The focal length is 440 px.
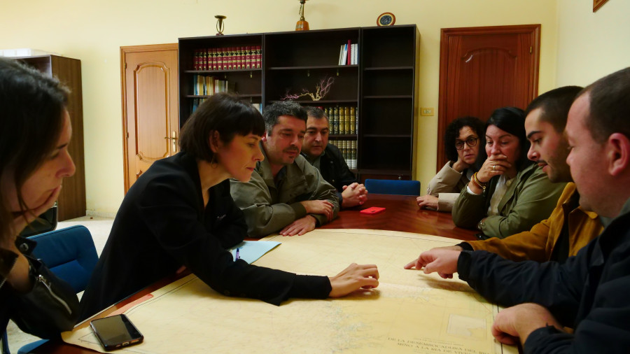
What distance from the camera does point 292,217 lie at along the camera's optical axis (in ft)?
6.70

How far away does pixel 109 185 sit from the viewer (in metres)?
6.07

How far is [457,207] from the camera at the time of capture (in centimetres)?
218

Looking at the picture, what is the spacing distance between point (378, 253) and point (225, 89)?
4196 millimetres

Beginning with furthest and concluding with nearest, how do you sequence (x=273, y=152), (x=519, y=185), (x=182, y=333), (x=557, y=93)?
(x=273, y=152), (x=519, y=185), (x=557, y=93), (x=182, y=333)

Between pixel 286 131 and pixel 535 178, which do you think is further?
pixel 286 131

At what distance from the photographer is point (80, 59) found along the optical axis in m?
5.99

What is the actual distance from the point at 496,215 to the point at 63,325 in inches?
68.3

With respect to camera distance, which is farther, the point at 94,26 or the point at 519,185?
the point at 94,26

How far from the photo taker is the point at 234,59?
5.16m

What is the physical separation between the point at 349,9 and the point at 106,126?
363 centimetres

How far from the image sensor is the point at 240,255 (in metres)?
1.53

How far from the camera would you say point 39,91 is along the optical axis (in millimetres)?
769

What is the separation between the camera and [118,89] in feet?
19.3

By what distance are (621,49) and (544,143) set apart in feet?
4.38

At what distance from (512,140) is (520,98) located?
9.57ft

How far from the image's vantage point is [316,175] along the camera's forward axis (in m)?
2.62

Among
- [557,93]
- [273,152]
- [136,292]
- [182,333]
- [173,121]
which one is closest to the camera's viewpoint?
[182,333]

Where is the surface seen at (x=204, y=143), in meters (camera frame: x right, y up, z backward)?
(-0.37, 0.11, -1.47)

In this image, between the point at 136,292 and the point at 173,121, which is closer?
the point at 136,292

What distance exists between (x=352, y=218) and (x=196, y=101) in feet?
11.9

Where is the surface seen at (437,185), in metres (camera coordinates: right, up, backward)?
(0.90, -0.06, -3.21)

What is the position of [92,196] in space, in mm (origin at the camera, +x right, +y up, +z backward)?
(-3134, -271, -6164)
